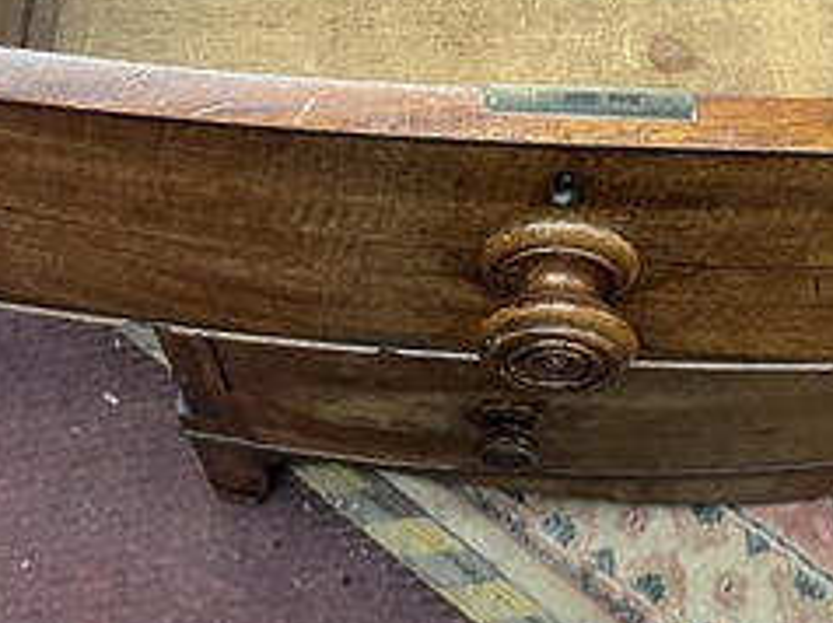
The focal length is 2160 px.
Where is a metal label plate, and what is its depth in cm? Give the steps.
Position in the image: (586, 103)
Edges: (484, 99), (694, 106)
Apparent size = sqrt((694 - 484)**2 + (106 - 99)**2) = 210 px
True size ~ 7.0 cm
Distance = focal length * true size / apparent size = 2160 * 7.0 / 210 = 72.0 cm
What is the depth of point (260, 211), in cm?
76.2
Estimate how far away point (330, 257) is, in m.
0.782
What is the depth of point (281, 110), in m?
0.718
